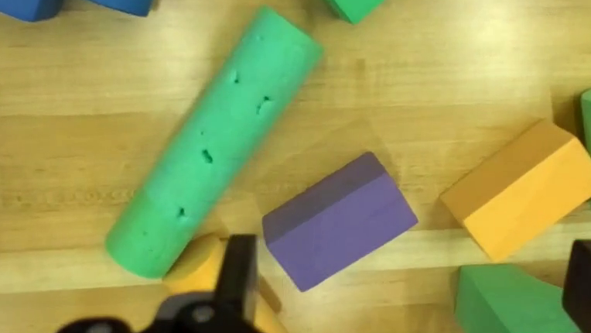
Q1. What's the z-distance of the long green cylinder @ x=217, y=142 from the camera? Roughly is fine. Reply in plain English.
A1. The long green cylinder @ x=217, y=142 sits about 277 millimetres away.

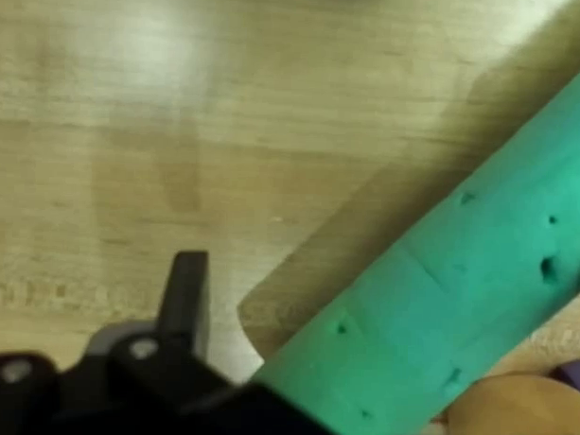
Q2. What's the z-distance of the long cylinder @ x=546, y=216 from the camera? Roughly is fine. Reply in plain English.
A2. The long cylinder @ x=546, y=216 sits about 147 millimetres away.

